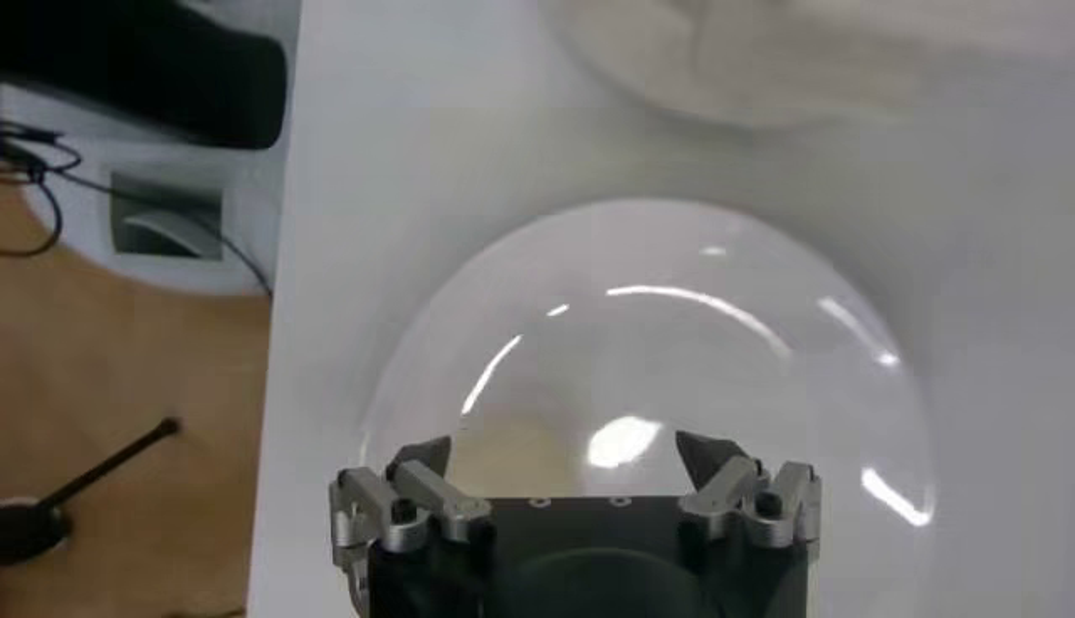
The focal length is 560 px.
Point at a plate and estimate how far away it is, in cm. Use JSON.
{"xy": [644, 321], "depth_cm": 31.5}
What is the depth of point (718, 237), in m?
0.306
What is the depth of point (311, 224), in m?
0.322
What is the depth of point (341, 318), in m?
0.322
